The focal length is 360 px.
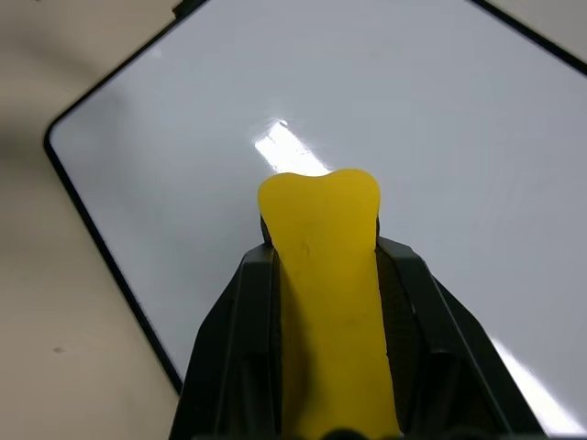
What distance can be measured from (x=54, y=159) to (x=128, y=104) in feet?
0.157

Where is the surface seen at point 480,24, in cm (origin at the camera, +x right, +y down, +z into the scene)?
(8.6, -8.8, 16.1)

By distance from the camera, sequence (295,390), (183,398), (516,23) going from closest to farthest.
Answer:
(183,398)
(295,390)
(516,23)

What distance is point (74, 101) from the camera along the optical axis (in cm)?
19.4

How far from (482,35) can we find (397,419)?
0.162m

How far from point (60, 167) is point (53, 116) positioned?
3.1 cm

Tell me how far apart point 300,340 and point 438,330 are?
32 millimetres

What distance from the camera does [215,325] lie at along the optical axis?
68 millimetres

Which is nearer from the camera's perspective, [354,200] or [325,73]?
[354,200]

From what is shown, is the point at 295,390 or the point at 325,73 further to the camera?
the point at 325,73

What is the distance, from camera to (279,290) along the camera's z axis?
0.281 feet

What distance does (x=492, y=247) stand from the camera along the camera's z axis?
0.133 m

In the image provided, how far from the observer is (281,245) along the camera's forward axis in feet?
0.308

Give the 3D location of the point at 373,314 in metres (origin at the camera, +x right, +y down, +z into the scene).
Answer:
(0.020, 0.023, 0.086)

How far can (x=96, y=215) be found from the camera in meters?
0.172

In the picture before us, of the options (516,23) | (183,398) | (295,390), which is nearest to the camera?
(183,398)

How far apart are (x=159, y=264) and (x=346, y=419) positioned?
10.8cm

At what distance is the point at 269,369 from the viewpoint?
6.2 centimetres

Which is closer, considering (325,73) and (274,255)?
(274,255)

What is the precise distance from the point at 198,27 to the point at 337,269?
0.542 feet

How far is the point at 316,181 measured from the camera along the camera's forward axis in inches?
3.95

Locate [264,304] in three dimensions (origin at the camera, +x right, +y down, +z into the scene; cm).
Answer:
(-0.5, 1.7, 7.0)

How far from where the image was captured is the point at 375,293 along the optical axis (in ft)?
0.287
